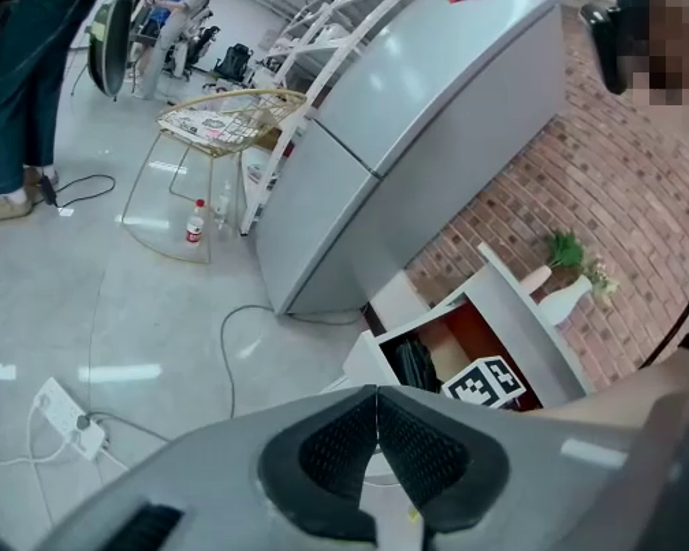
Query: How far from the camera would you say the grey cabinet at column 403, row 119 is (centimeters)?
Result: 42.0 centimeters.
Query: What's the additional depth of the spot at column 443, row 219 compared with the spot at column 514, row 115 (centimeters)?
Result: 36.2 centimeters.
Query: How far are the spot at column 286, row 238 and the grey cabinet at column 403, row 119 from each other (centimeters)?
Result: 56.5 centimeters.
